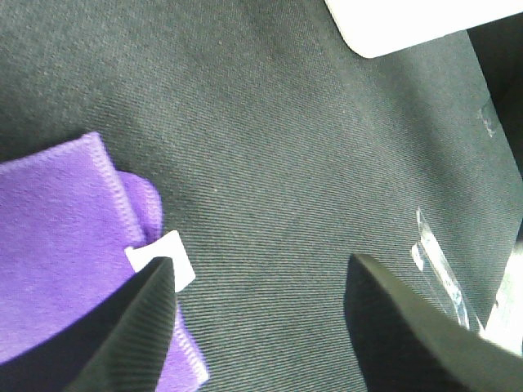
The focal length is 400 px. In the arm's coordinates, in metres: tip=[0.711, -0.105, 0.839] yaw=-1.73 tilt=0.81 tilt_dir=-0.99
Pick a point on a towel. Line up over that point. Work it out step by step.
Towel: at (57, 246)
Where the gripper would land: (126, 264)
Offset right in the picture ≈ -0.034 m
Offset up in the picture ≈ 0.009 m
Picture right, in the arm's axes = (cos(yaw), sin(yaw)) = (cos(-1.73), sin(-1.73)) = (-0.159, -0.987)
Picture up, in the arm's axes = (-sin(yaw), cos(yaw)) = (0.987, -0.159)
Move = offset right * picture right + offset up * picture up = -0.034 * (-0.159, -0.987) + 0.009 * (0.987, -0.159) = (0.014, 0.032) m
Target = tip + move = (0.711, -0.105) + (0.014, 0.032) = (0.725, -0.073) m
Length of the move = sqrt(0.014^2 + 0.032^2) = 0.035 m
Lined up to begin with (within 0.02 m)? 0.035 >= 0.02, so no
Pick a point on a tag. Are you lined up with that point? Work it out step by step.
Tag: at (181, 267)
Where the gripper would land: (126, 264)
Offset right in the picture ≈ 0.028 m
Offset up in the picture ≈ -0.003 m
Picture right, in the arm's axes = (cos(yaw), sin(yaw)) = (cos(-1.73), sin(-1.73)) = (-0.159, -0.987)
Picture up, in the arm's axes = (-sin(yaw), cos(yaw)) = (0.987, -0.159)
Move = offset right * picture right + offset up * picture up = 0.028 * (-0.159, -0.987) + (-0.003) * (0.987, -0.159) = (-0.007, -0.027) m
Target = tip + move = (0.711, -0.105) + (-0.007, -0.027) = (0.704, -0.132) m
Length of the move = sqrt((-0.007)^2 + (-0.027)^2) = 0.028 m
Lined up (within 0.02 m)? 0.028 >= 0.02, so no
